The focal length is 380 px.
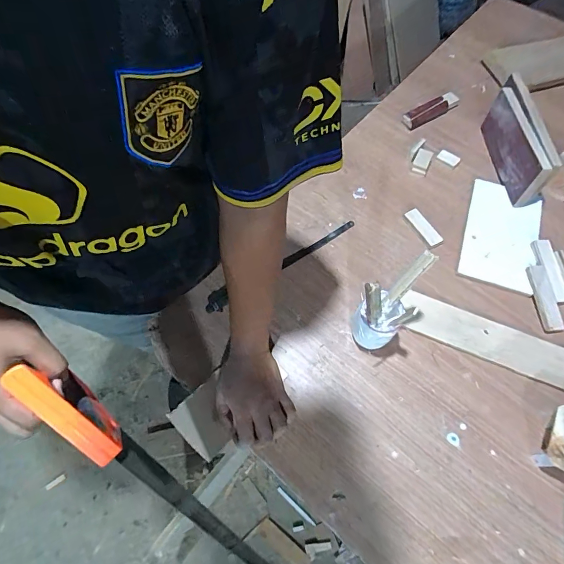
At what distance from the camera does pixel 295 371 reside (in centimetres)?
59.1

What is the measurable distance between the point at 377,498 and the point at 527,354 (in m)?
0.32

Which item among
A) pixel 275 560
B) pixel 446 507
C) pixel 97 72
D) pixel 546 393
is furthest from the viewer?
pixel 275 560

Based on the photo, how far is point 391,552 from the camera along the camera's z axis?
0.49 m

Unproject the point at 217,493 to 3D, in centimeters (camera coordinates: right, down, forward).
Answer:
(-19.5, 64.4, 115.7)

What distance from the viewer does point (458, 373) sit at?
585 mm

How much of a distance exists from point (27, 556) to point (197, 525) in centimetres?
49.7

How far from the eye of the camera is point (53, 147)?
0.24m

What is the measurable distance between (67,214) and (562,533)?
2.246ft

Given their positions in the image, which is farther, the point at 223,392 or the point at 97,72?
the point at 223,392

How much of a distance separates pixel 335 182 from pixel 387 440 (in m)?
0.46

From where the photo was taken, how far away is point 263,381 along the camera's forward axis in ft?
1.76

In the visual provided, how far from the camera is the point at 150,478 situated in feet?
3.87

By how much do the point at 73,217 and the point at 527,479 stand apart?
2.089 ft

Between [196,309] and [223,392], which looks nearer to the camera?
[223,392]

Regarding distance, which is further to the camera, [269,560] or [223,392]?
[269,560]

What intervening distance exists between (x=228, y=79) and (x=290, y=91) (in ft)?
0.20

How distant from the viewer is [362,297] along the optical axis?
0.63m

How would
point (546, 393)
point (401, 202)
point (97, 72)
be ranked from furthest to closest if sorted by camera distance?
point (401, 202) > point (546, 393) > point (97, 72)

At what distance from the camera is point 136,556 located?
1101 millimetres

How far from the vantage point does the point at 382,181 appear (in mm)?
739

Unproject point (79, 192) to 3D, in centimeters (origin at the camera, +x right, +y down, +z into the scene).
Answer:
(-15.1, -6.7, 28.5)

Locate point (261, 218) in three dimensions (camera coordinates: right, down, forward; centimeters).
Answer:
(-2.2, -7.0, 41.7)
